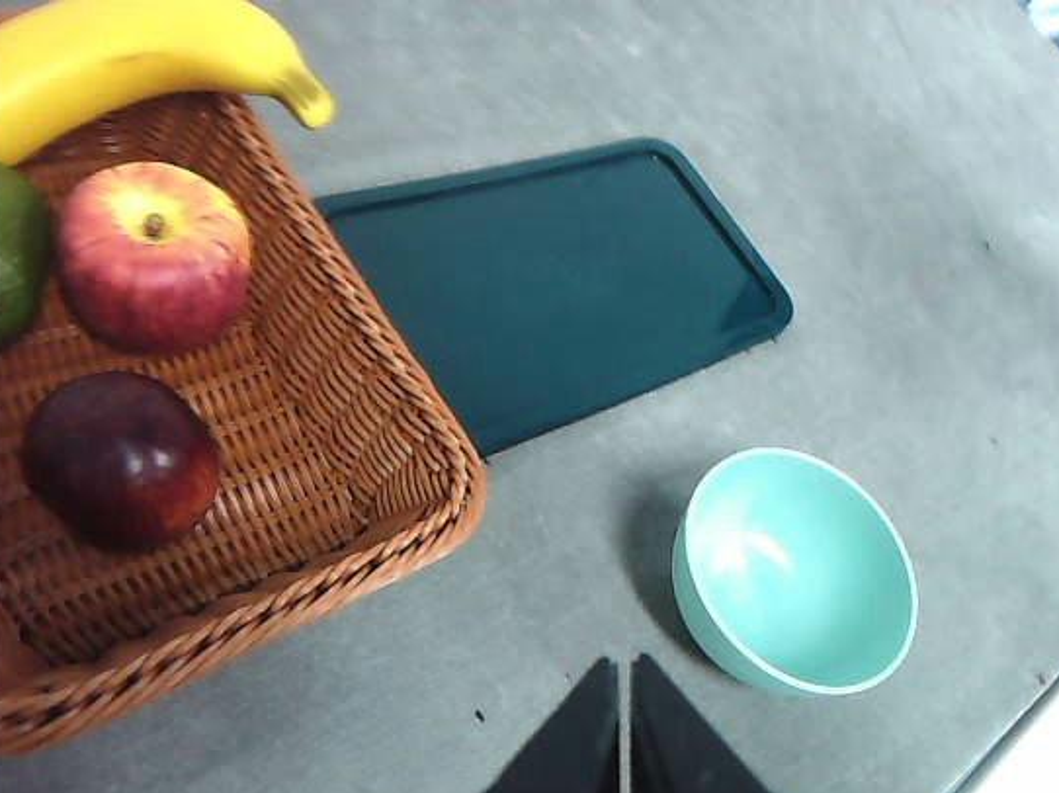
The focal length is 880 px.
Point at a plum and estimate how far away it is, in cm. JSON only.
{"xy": [122, 458], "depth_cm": 29.6}
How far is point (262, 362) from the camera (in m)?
0.398
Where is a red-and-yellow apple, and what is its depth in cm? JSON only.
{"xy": [155, 249], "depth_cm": 33.1}
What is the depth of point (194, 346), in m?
0.362
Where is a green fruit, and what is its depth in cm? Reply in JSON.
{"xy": [8, 245], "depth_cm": 32.6}
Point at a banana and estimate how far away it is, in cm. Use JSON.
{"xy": [143, 51], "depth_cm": 36.2}
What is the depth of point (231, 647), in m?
0.287
